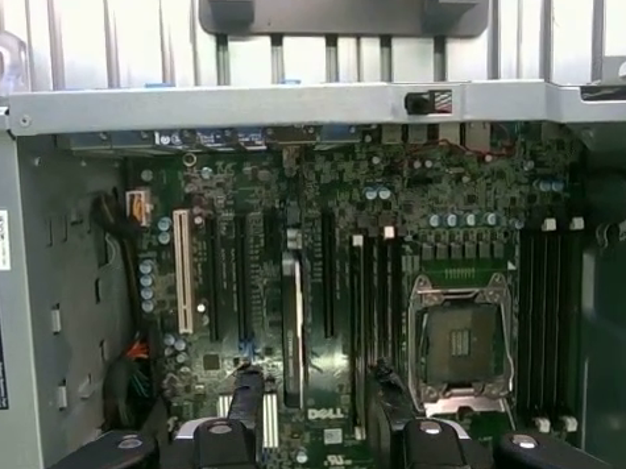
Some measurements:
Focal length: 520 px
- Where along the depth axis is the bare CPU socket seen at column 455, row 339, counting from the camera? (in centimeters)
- Around 38.6 centimeters
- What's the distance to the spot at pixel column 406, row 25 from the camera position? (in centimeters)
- Around 37.4 centimeters
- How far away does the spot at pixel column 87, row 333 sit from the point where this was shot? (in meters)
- Around 0.288 meters
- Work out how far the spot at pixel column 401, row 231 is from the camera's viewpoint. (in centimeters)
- Around 35.8 centimeters
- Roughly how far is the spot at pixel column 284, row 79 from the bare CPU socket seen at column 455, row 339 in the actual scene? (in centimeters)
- Around 22.8 centimeters
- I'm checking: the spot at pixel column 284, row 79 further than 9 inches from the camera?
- Yep
